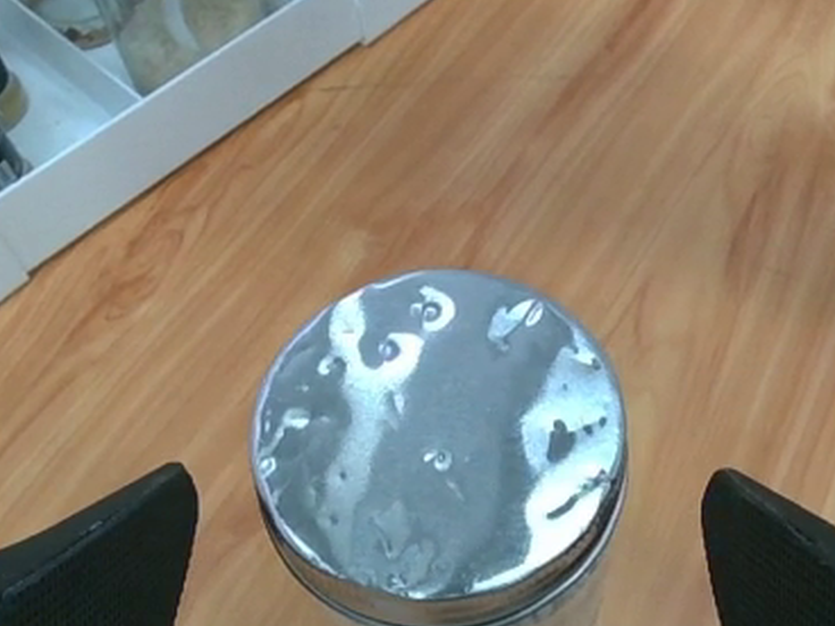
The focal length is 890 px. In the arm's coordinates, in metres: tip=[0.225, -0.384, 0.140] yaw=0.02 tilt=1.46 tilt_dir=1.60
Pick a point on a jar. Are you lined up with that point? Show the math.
Jar: at (441, 418)
Spot straight below the gripper: (446, 502)
Error right in the picture ≈ 0.001 m
Error up in the picture ≈ 0.002 m
Picture right, in the arm's axes = (cos(yaw), sin(yaw)) = (cos(0.02), sin(0.02)) = (1.000, 0.020)
Picture up, in the arm's axes = (-sin(yaw), cos(yaw)) = (-0.020, 1.000)
Move = error right · picture right + error up · picture up = 0.001 · (1.000, 0.020) + 0.002 · (-0.020, 1.000) = (0.001, 0.002) m
Target = tip + move = (0.225, -0.384) + (0.001, 0.002) = (0.226, -0.382) m
Distance to move = √(0.001² + 0.002²) = 0.002 m
Lined up (within 0.02 m)? 0.002 < 0.02, so yes
